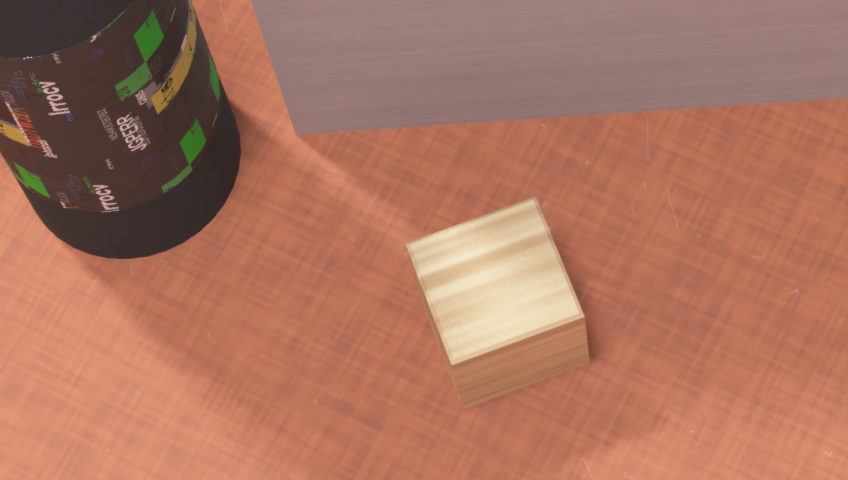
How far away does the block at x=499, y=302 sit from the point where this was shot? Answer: 81.8 cm.
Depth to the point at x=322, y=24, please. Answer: 82.4 cm.
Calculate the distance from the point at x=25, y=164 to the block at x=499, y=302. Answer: 15.6 cm.
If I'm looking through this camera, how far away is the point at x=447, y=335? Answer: 81.6 cm.
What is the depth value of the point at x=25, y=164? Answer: 82.7 cm.
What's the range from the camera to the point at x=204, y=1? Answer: 92.2 cm.
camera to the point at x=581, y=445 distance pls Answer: 84.4 cm.
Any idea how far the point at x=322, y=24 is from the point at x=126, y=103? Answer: 7.3 cm.
